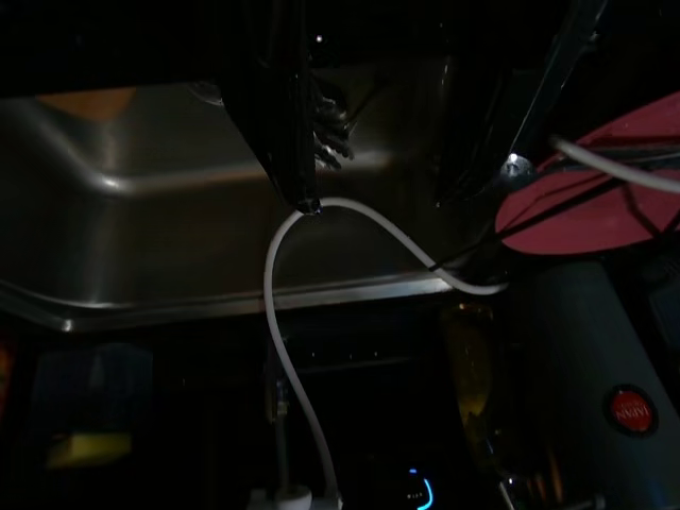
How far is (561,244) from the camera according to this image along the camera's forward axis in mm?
374

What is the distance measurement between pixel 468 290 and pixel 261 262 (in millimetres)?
262

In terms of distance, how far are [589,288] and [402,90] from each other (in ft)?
1.013

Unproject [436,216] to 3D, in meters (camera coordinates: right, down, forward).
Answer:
(0.121, -0.057, 0.514)

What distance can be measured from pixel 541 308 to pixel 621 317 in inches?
3.15

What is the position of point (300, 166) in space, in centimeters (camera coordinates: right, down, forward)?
(-0.8, -2.0, 8.9)

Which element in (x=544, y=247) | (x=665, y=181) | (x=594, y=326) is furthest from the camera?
(x=594, y=326)

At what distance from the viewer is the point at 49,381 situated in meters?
0.520

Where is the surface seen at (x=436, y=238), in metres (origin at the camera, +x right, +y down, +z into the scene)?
(0.121, -0.029, 0.512)

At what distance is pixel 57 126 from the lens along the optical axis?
471mm

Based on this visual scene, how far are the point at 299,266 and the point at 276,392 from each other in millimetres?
161

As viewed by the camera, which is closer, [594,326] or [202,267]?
[594,326]

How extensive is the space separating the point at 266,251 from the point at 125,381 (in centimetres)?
24.6

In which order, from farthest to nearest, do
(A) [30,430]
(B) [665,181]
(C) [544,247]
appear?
(A) [30,430] > (C) [544,247] > (B) [665,181]

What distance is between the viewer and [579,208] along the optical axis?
336mm

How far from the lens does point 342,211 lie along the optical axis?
1.877 feet

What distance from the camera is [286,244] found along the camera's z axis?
56.0 centimetres

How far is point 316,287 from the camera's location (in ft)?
1.753

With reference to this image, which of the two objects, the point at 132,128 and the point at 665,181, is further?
the point at 132,128

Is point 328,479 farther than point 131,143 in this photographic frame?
No

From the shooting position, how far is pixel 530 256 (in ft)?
1.448

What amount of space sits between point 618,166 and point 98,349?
0.584 m

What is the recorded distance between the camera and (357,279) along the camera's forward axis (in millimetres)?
534
